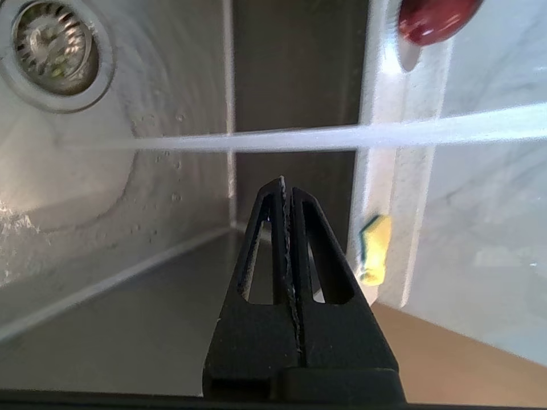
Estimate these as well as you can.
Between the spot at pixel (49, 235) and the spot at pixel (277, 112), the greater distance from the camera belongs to the spot at pixel (277, 112).
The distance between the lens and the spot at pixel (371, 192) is 50.4 cm.
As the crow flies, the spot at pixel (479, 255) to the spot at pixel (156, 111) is 48.3 cm.
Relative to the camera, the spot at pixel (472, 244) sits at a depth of 54.2 cm.
